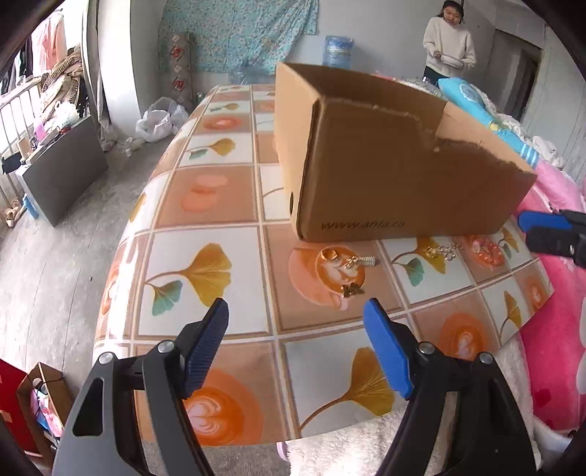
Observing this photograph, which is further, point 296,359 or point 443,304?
point 443,304

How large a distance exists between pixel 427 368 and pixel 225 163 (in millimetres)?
258

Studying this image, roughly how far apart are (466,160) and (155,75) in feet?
6.48

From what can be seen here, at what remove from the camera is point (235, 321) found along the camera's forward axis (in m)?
0.13

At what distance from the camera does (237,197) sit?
204 mm

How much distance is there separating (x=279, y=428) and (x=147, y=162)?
4.486 ft

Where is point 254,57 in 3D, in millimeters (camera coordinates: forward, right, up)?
(1389, -325, 1599)

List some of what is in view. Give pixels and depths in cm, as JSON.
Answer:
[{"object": "cardboard box", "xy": [385, 176], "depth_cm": 13.1}, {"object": "tiled table", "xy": [205, 198], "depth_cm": 19.9}]

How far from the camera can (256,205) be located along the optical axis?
19.9cm

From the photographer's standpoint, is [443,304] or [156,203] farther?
[156,203]

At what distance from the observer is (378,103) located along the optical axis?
0.890 feet

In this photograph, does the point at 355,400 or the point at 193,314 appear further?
the point at 193,314

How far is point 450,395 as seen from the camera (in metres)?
0.10

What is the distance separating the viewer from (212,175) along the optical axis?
22.3 cm

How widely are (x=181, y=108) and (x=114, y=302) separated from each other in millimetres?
1623

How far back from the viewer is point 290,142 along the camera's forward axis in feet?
0.53

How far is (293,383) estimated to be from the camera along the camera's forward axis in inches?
4.46

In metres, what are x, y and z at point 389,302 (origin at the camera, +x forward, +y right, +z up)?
(0.152, 0.071, -0.041)
